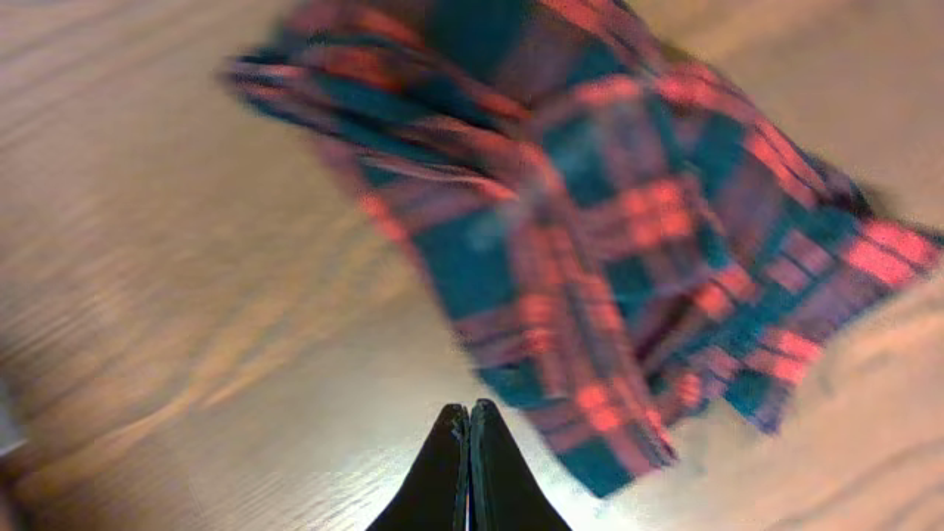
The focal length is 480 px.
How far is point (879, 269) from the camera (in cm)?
24.4
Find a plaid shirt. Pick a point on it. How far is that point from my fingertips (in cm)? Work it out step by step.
Where the fingertips would meet: pixel (466, 439), depth ≈ 9.5 cm
Plaid shirt: pixel (651, 255), depth ≈ 23.2 cm
Ahead = object depth − fingertip depth = 23.2 − 9.5 = 13.7 cm
Right of the fingertips ≈ 8.9 cm
Down from the fingertips ≈ -3.8 cm
Distance = √(ahead² + right² + down²) = √(13.7² + 8.9² + (-3.8)²) = 16.8 cm
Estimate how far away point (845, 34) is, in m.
0.283
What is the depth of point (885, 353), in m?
0.274
